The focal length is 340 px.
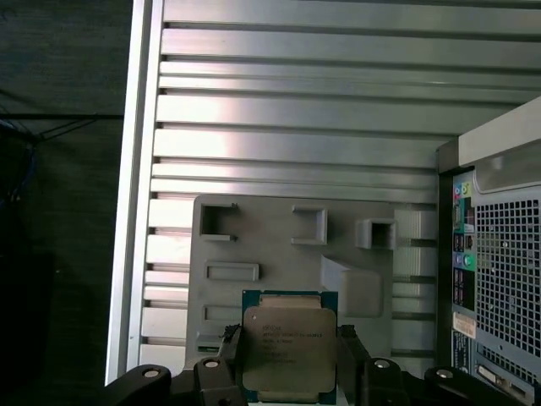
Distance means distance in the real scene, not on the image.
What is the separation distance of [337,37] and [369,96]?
0.079 metres

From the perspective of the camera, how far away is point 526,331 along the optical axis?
24.6 centimetres

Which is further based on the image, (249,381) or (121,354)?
(121,354)

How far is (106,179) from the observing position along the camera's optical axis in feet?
4.048

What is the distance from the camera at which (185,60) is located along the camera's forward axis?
38.7 cm

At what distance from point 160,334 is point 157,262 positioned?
3.07 inches

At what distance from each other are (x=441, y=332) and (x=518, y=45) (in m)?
0.334

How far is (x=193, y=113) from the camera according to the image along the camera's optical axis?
0.381 m

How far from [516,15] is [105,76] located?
1.297 meters

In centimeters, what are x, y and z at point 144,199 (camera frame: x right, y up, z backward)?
(-13.9, 0.8, -37.5)

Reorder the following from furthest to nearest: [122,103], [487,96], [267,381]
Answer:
[122,103] → [487,96] → [267,381]

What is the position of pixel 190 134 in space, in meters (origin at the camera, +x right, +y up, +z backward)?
(-0.088, 0.081, -0.379)

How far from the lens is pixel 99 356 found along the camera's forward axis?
3.879ft

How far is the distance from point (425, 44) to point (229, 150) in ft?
0.837

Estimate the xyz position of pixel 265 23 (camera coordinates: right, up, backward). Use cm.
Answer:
(-0.4, 21.2, -38.6)

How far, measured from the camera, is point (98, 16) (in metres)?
1.290

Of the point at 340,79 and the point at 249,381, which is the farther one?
the point at 340,79

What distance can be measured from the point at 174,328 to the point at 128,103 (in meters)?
0.259

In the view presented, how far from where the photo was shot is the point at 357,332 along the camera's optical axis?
35.6 centimetres

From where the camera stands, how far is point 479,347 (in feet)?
1.004

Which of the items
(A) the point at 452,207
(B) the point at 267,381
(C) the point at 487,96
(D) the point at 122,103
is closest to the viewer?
(B) the point at 267,381

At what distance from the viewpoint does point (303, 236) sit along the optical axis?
362 millimetres
